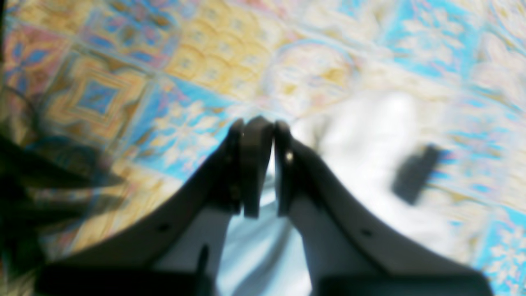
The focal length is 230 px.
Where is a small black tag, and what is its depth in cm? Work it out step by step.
Location: (412, 174)
Edges: (400, 197), (430, 144)
Size in the image = sqrt((430 - 400)**2 + (197 - 144)**2) = 61 px
Real size ~ 6.0 cm
Depth = focal length * real size / size in the image = 230 * 6.0 / 61 = 22.6 cm
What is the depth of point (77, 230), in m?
0.208
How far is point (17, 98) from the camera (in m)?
0.213
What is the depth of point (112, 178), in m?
0.211
